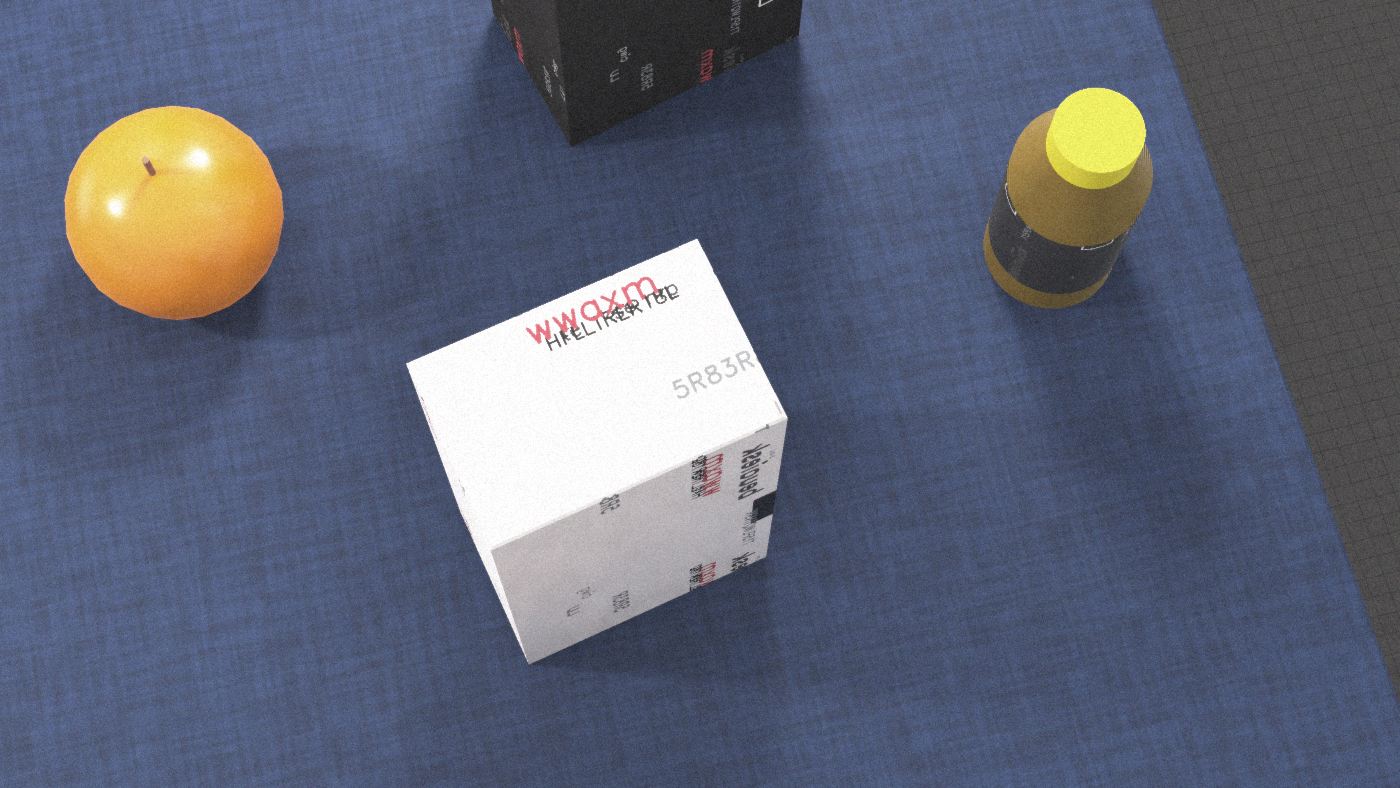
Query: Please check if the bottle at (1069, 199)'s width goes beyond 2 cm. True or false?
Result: True
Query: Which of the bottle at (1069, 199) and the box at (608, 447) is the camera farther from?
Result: Comparing how far the bottle at (1069, 199) and the box at (608, 447) are from the camera, the farther is the bottle.
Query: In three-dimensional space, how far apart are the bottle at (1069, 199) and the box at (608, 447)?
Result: Straight-line distance, the bottle at (1069, 199) to the box at (608, 447): 20.0 cm.
